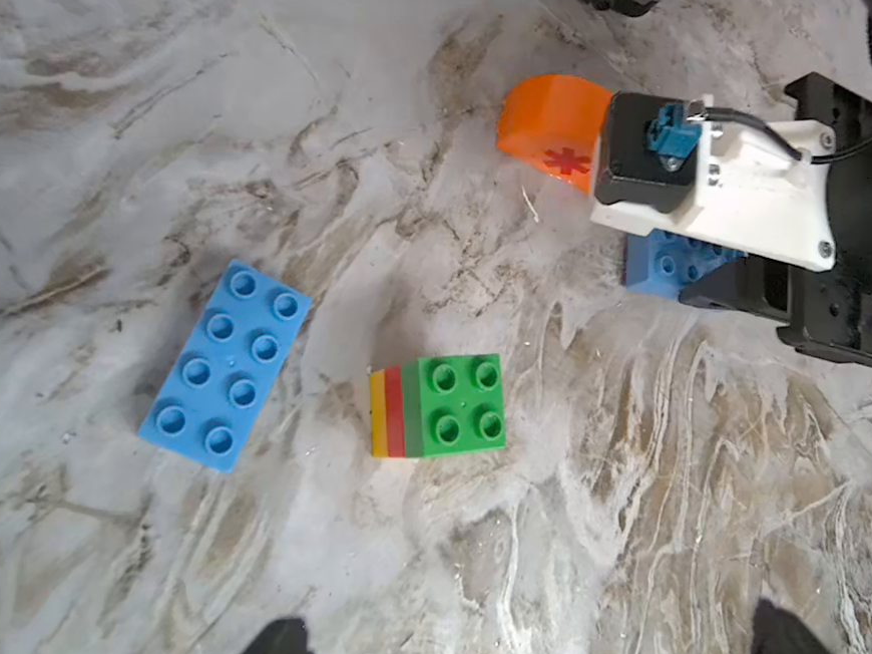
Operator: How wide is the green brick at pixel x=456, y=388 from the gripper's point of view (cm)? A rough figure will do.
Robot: around 3 cm
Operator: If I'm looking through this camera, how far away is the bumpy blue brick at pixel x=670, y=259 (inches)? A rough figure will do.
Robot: around 13 in
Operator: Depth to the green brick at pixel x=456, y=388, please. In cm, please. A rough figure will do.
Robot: around 23 cm
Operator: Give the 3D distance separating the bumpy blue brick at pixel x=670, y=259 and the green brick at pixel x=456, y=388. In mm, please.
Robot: around 146 mm
